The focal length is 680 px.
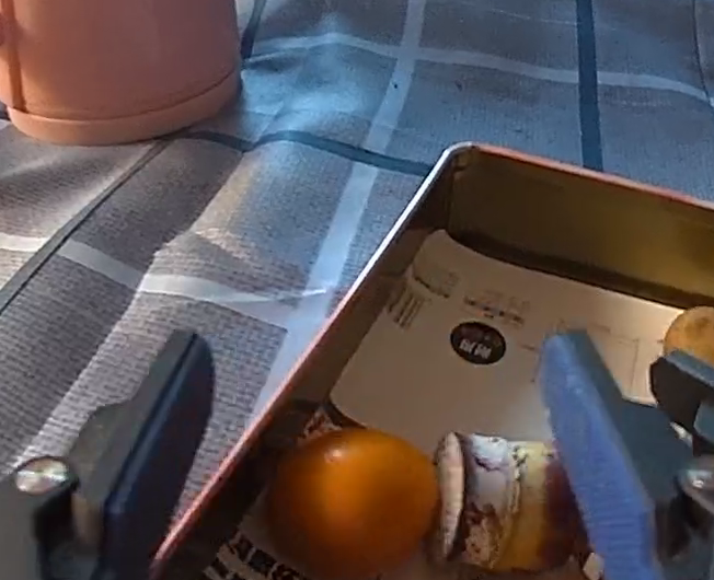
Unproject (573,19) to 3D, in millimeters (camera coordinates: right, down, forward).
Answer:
(130, -158, 360)

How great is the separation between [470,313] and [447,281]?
0.016 meters

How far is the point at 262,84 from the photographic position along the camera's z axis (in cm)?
35.8

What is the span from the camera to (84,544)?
2.90 inches

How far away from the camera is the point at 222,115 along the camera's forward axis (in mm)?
330

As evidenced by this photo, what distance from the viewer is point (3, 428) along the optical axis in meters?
0.175

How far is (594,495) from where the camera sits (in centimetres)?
9.5

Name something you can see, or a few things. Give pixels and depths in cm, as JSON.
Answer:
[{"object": "bench", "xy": [505, 37], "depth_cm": 35.6}, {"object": "tin tray", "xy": [625, 207], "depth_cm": 21.5}]

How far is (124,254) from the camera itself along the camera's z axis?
0.785 ft

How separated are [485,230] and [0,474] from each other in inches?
7.32

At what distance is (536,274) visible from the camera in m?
0.242

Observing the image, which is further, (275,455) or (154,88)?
(154,88)

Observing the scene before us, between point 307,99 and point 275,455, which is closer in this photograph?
point 275,455

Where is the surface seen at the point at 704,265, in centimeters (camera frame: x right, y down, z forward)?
(12.4, -0.5, 21.8)

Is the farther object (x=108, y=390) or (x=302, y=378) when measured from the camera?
(x=108, y=390)

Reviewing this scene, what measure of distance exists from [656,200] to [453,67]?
0.179m

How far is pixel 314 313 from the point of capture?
0.225m

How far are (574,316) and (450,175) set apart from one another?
0.216 ft
